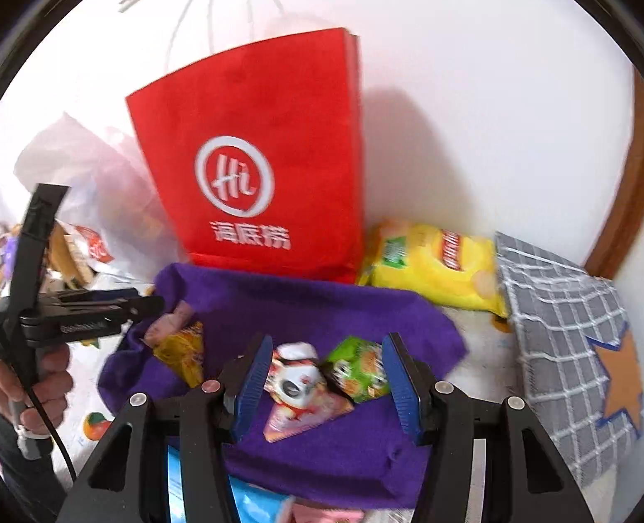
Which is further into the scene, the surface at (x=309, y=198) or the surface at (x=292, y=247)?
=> The surface at (x=292, y=247)
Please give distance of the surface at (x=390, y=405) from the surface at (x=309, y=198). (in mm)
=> 193 millimetres
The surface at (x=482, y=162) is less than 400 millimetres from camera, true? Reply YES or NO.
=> YES
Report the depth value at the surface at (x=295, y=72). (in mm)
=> 138 millimetres
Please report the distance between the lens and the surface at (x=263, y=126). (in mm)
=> 174 millimetres
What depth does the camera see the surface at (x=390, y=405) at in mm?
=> 192 millimetres
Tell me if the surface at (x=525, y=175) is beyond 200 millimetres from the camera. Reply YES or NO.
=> YES
